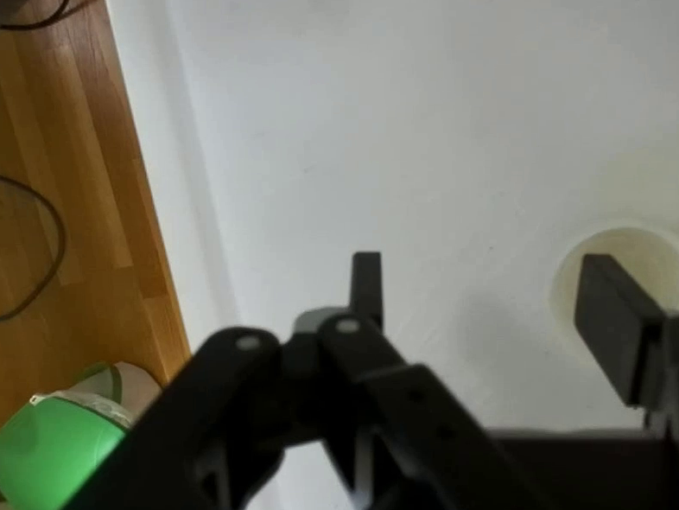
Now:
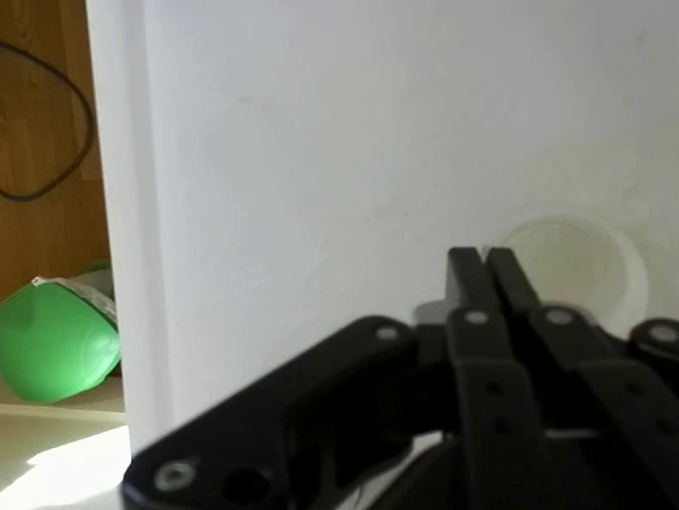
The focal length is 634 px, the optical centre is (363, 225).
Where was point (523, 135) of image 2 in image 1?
[575, 151]
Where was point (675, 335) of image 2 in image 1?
on the gripper
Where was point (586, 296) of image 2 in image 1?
[669, 291]
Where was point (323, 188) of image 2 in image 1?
[389, 240]
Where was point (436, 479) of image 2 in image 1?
on the gripper
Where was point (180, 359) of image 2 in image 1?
hidden
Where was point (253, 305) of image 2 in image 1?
hidden
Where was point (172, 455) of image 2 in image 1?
on the gripper
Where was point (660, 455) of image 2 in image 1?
on the gripper
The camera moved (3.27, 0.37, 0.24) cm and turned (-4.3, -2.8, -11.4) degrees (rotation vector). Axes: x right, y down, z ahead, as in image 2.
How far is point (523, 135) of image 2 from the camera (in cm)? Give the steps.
In image 1: (575, 151)
Lens distortion: small
Corrected for the turn = (575, 151) rotated by (4.3, 2.8, 11.4) degrees = (628, 149)
Shift in x = 628 - 523 = 105 px
Pixels from centre = 628 - 363 = 265 px
Depth = (focal length * move right - pixels from centre * move ahead) / shift = (634 * 3.27 - 265 * 0.24) / 105 = (2073.18 - 63.6) / 105 = 2009.58 / 105 = 19.1 cm
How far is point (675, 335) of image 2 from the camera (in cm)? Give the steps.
In image 1: it moves with the camera, so can't triangulate
Depth by eye: about 11.8 cm
